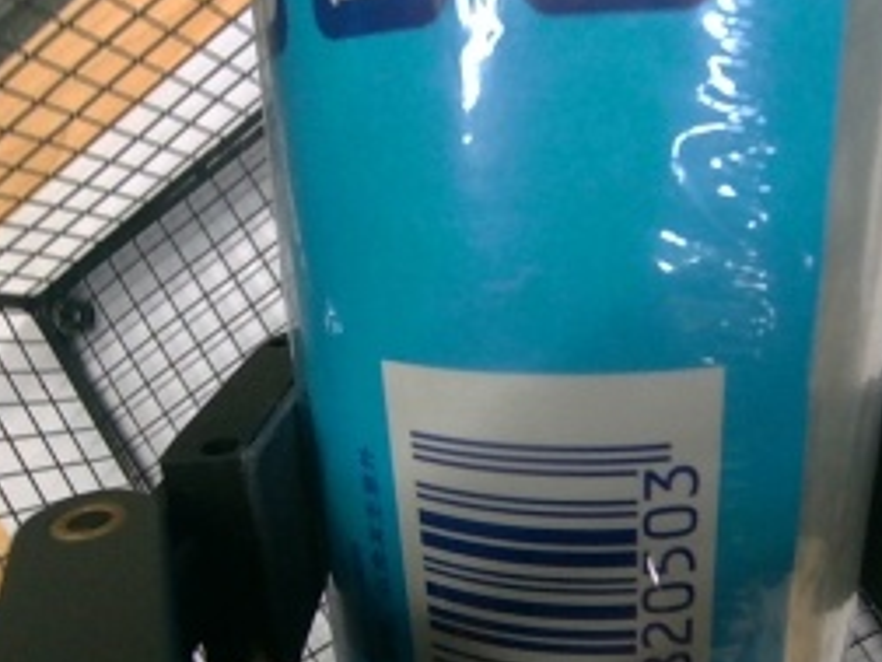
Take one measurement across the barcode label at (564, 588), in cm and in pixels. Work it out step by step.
Actual span ≈ 2.9 cm
Edge pixels: (407, 588), (712, 588)
Span in pixels = 712 - 407 = 305 px
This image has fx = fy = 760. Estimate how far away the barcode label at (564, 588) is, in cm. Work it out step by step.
Depth = focal length * actual span / span in pixels = 760 * 2.9 / 305 = 7.2 cm
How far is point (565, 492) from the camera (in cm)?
6.7
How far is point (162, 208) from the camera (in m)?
0.277
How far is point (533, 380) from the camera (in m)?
0.065
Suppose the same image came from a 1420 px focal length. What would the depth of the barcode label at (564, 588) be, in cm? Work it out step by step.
Depth = focal length * actual span / span in pixels = 1420 * 2.9 / 305 = 13.5 cm
